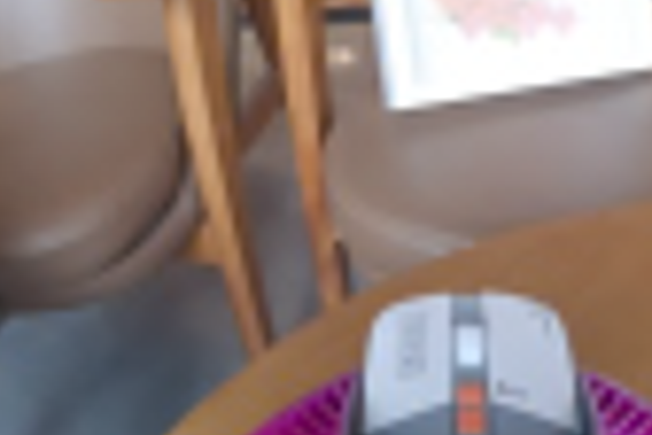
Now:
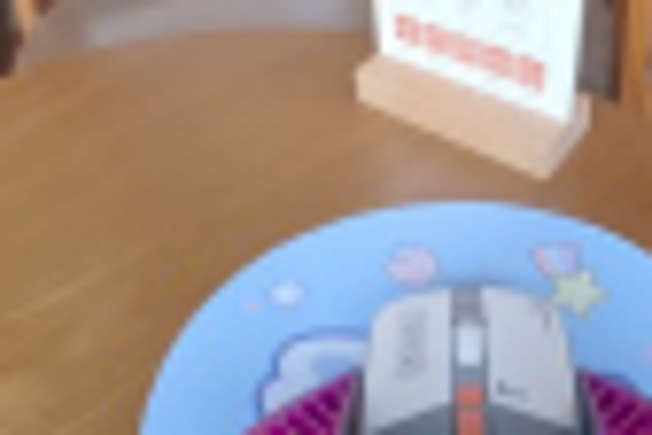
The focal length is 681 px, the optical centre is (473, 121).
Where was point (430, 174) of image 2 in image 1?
out of view
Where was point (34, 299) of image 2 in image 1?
out of view
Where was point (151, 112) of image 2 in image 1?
out of view
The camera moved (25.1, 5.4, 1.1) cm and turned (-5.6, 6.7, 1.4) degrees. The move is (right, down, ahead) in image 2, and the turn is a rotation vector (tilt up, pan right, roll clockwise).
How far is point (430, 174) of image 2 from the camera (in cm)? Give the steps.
Same point in image 1: out of view, so can't triangulate
Depth by eye: about 28.6 cm
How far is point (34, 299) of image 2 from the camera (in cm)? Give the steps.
Same point in image 1: out of view, so can't triangulate
Depth by eye: about 22.5 cm
